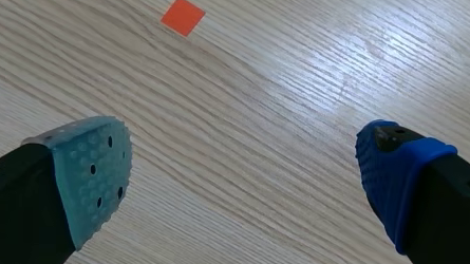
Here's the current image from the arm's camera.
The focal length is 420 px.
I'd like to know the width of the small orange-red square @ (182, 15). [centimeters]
2.1
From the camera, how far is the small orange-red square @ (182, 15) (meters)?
0.256
